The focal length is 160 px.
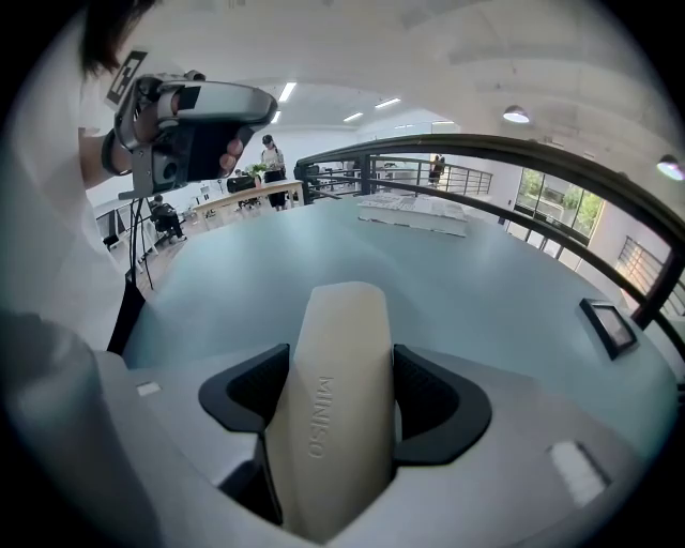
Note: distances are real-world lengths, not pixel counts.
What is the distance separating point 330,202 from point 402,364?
558 mm

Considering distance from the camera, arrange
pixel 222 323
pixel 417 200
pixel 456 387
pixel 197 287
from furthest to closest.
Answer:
pixel 417 200 → pixel 197 287 → pixel 222 323 → pixel 456 387

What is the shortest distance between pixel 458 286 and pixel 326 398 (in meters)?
0.196

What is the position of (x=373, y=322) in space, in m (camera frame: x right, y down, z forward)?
(0.018, 0.033, 0.092)

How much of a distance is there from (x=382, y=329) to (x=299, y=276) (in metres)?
0.149

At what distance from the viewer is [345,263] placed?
0.761 feet

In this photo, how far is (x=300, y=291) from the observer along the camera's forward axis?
18.9 centimetres

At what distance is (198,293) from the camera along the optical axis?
0.618ft

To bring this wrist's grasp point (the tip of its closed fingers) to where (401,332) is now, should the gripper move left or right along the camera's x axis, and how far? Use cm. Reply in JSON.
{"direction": "right", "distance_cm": 6.1}

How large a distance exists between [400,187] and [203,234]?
2.828 ft

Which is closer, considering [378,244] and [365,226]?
[378,244]

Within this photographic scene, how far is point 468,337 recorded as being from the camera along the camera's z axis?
12.2cm

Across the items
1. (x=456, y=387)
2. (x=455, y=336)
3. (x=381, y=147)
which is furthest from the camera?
(x=381, y=147)

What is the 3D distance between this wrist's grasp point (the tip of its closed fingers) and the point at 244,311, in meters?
0.120

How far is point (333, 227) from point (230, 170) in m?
0.239

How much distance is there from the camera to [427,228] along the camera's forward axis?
1.045ft

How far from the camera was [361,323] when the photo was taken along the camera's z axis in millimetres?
91

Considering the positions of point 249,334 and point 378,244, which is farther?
point 378,244

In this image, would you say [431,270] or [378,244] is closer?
[431,270]

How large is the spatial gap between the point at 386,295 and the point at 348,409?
0.131m

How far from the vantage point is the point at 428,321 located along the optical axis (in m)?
0.143

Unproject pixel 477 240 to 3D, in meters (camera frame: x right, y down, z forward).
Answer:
(0.280, -0.057, 0.276)

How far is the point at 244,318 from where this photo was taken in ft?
0.512

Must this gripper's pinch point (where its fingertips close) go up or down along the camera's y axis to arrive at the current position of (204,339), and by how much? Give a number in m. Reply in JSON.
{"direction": "down", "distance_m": 0.023}

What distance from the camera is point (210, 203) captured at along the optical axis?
1271 millimetres

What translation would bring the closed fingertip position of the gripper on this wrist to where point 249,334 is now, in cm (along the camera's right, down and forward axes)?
(-8.6, 1.3, 3.3)

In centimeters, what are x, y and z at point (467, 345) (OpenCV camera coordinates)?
(11.2, 7.0, 11.6)
